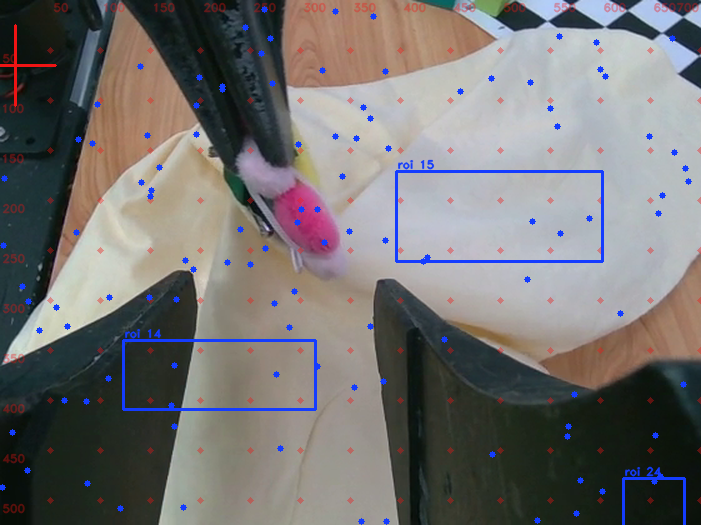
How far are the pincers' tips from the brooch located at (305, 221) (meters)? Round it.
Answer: Roughly 0.03 meters.
